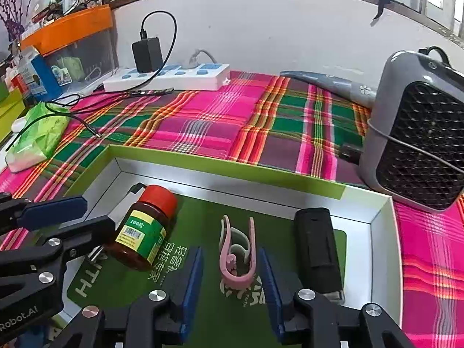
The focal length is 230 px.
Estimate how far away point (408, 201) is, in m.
0.15
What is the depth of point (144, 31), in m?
0.31
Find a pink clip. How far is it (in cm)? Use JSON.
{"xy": [227, 263], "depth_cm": 12.8}
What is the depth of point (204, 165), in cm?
16.8
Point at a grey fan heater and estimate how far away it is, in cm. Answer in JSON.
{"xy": [406, 150], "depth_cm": 13.0}
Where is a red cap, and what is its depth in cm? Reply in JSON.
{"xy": [156, 195], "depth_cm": 15.1}
